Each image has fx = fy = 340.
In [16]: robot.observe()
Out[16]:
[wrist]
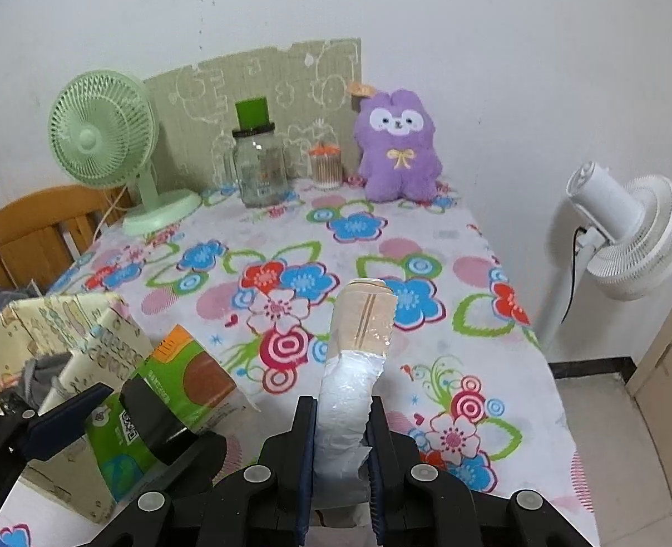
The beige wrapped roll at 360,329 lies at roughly 119 mm from the camera.
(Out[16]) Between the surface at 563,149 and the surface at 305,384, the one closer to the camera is the surface at 305,384.
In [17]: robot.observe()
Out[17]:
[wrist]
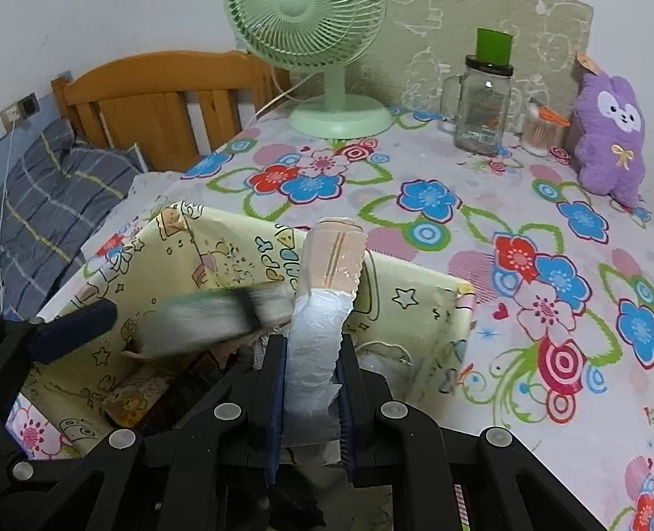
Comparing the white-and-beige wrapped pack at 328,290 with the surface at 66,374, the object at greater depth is the surface at 66,374.
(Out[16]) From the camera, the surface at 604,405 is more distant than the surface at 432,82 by 337 mm.
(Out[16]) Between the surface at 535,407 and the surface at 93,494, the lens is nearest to the surface at 93,494.
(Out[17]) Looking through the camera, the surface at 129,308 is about 187 mm away.
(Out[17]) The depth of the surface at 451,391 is 122 mm.
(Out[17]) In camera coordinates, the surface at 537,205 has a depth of 368 mm.
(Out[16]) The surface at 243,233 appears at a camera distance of 502 mm.
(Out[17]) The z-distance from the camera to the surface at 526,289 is 277 mm.
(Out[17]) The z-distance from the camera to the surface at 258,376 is 98 mm.
